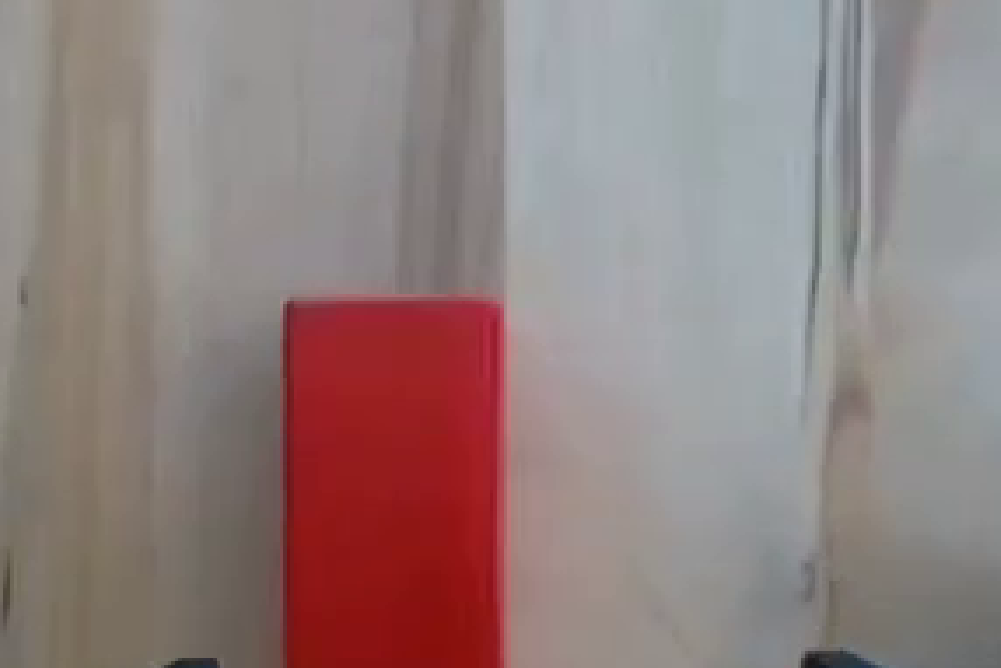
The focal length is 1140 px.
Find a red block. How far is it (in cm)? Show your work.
Location: (386, 358)
Edges: (288, 637), (502, 636)
Apparent span = sqrt((502 - 288)^2 + (637 - 636)^2) = 214 px
True span: about 2.4 cm
Distance = focal length * true span / apparent span = 1140 * 2.4 / 214 = 12.8 cm
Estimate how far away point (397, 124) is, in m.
0.136
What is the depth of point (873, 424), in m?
0.133
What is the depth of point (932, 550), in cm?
13.3
